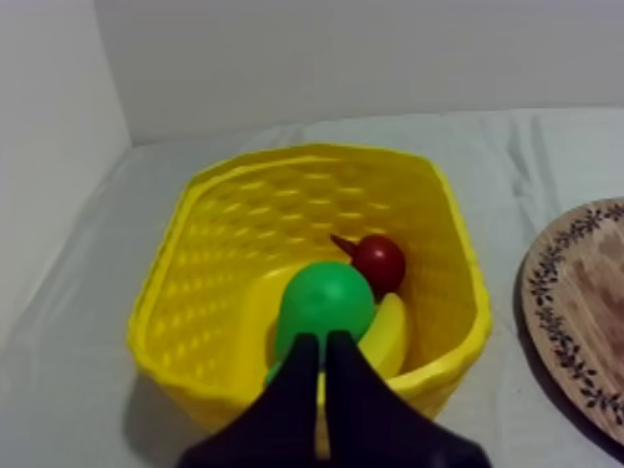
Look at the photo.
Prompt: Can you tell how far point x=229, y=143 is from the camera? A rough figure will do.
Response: From the lens, point x=229, y=143 is about 686 millimetres away.

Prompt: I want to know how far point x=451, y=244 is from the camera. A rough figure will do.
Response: Seen from the camera, point x=451, y=244 lies at a depth of 302 millimetres.

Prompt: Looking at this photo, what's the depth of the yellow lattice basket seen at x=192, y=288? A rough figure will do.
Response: Seen from the camera, the yellow lattice basket seen at x=192, y=288 lies at a depth of 338 millimetres.

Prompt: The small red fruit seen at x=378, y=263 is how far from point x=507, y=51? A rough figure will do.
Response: The Euclidean distance from point x=507, y=51 to the small red fruit seen at x=378, y=263 measures 435 millimetres.

